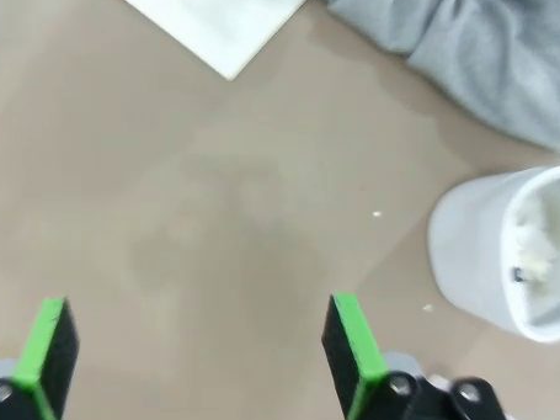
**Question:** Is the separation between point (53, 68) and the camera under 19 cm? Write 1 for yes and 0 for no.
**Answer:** 0

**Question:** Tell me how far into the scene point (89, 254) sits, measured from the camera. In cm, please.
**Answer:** 39.7

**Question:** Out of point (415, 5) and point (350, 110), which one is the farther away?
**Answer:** point (350, 110)

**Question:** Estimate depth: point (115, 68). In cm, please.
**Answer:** 39.8

